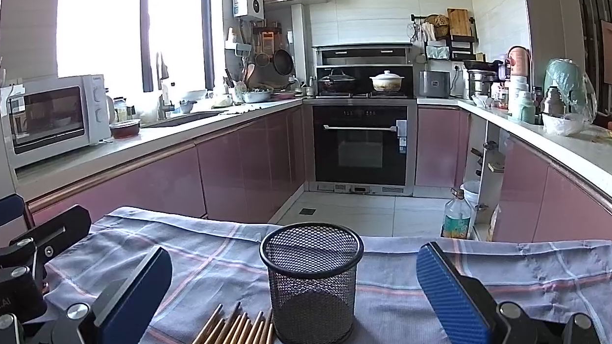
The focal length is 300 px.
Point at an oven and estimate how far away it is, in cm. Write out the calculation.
Location: (362, 143)
Edges: (313, 145), (415, 147)
Span in pixels = √((415 - 313)² + (147 - 145)²) = 102 px
Actual span ≈ 82.7 cm
Depth = focal length · actual span / span in pixels = 300 · 82.7 / 102 = 243.2 cm
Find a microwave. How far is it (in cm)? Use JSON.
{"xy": [58, 116], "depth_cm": 74.2}
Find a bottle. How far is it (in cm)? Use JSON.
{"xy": [457, 214], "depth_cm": 153.0}
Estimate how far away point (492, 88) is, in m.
1.567
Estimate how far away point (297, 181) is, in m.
2.436
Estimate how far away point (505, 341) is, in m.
0.049
